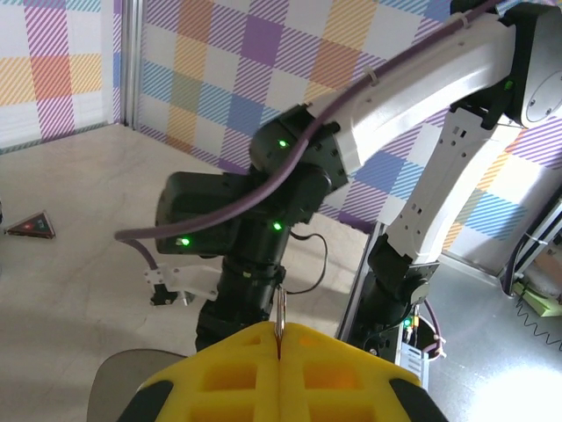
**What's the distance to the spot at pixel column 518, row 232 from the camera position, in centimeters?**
72.2 centimeters

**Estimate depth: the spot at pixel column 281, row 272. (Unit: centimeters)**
34.2 centimeters

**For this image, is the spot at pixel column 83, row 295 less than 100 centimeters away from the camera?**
yes

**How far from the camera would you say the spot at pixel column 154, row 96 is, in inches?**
36.7 inches

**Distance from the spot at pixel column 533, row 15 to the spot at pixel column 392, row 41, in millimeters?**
442 millimeters

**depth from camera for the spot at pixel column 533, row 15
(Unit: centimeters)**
27.0 centimeters

